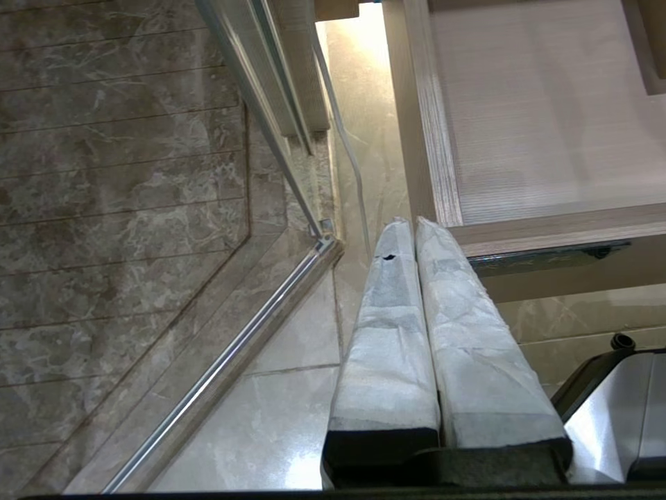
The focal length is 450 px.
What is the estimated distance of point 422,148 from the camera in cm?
30.6

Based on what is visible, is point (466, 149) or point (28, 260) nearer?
point (466, 149)

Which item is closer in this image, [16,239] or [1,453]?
[1,453]

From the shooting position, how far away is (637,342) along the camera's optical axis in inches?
23.21

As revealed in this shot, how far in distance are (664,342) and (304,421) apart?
1.687ft

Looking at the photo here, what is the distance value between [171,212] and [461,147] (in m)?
0.465

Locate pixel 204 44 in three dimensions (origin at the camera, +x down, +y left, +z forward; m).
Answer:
(-0.345, 0.217, 0.773)

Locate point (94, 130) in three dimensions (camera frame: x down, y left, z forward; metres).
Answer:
(-0.194, 0.387, 0.756)

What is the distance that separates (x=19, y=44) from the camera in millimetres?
819

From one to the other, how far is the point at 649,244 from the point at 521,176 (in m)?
0.218

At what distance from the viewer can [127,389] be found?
626 millimetres

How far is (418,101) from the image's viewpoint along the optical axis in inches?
12.00

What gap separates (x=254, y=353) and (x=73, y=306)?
0.271m

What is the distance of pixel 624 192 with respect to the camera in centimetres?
39.4

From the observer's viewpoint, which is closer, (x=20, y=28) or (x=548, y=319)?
(x=548, y=319)

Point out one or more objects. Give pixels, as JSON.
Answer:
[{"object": "glass door rail", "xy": [233, 353]}]

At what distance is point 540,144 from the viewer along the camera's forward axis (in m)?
0.412

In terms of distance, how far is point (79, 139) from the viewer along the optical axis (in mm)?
753
